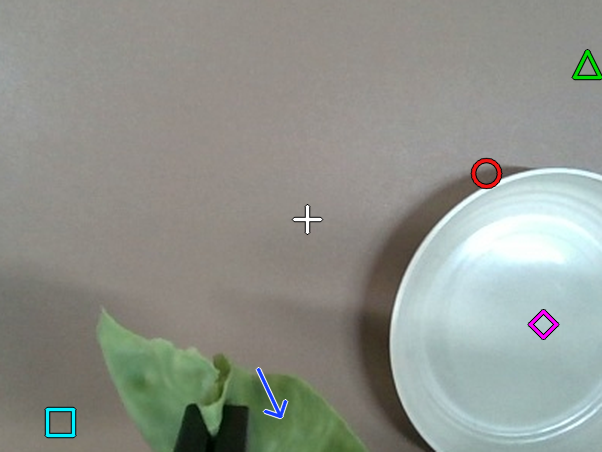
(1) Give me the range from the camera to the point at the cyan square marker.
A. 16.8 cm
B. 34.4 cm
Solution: B. 34.4 cm
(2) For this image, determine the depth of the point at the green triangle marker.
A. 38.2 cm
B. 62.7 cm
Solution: A. 38.2 cm
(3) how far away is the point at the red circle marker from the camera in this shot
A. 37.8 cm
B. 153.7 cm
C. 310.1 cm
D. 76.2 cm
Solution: A. 37.8 cm
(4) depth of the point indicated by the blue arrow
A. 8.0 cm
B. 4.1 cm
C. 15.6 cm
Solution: C. 15.6 cm
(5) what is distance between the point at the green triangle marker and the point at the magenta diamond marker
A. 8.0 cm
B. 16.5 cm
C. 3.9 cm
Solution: B. 16.5 cm
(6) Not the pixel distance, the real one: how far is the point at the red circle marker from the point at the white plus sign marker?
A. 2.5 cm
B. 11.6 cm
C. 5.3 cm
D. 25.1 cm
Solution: B. 11.6 cm
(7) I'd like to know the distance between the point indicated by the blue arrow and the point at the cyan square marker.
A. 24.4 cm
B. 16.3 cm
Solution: A. 24.4 cm
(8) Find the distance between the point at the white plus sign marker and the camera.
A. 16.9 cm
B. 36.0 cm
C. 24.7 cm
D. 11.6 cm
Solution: B. 36.0 cm
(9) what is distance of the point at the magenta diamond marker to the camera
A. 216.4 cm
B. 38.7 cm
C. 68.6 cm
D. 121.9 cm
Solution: B. 38.7 cm
